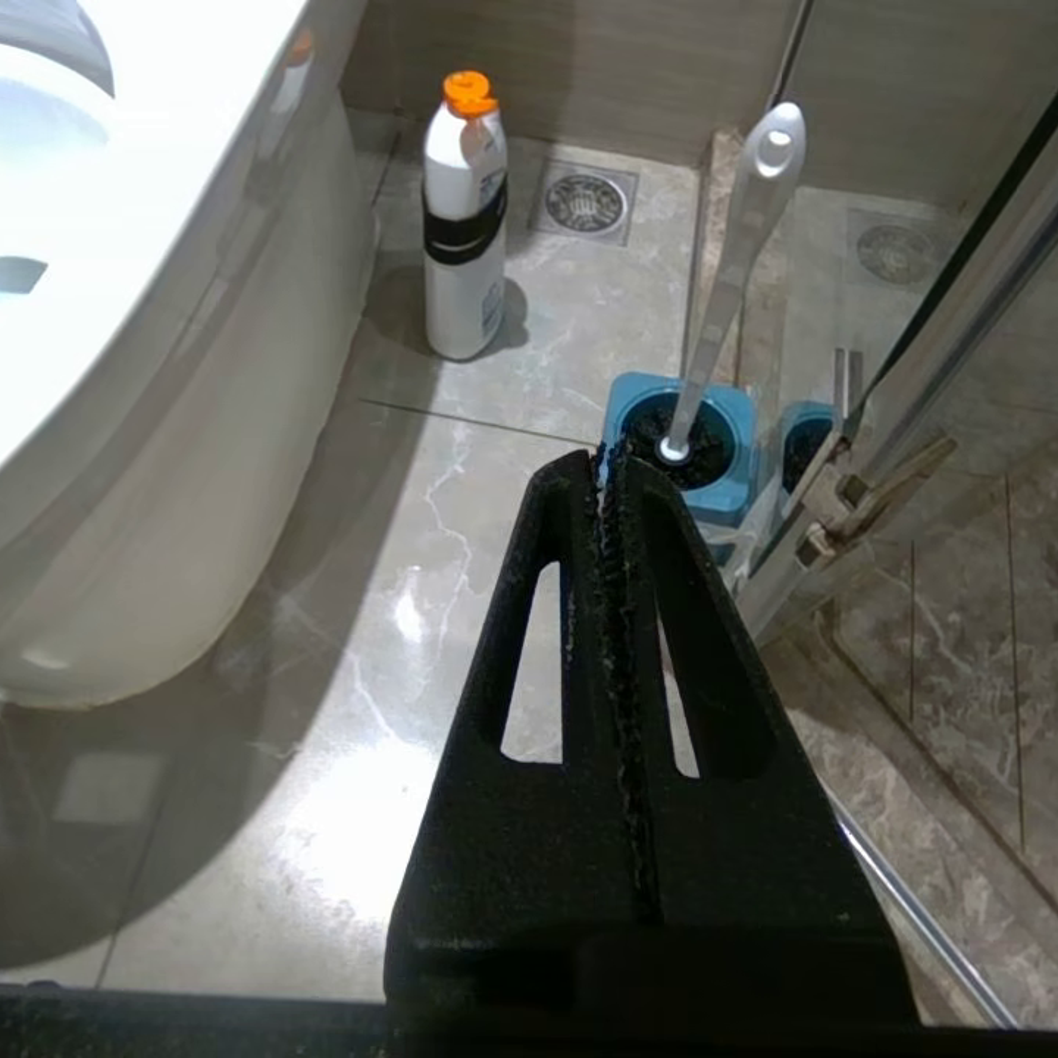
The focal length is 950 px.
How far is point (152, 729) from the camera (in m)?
0.701
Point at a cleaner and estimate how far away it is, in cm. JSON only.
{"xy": [463, 156], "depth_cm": 65.2}
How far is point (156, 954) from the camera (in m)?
0.635
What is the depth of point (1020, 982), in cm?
59.0
